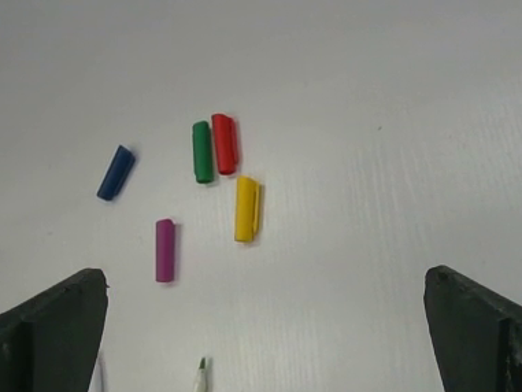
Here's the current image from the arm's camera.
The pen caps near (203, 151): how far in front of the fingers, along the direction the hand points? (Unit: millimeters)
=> 182
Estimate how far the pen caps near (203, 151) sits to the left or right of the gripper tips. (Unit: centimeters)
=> left 4.2
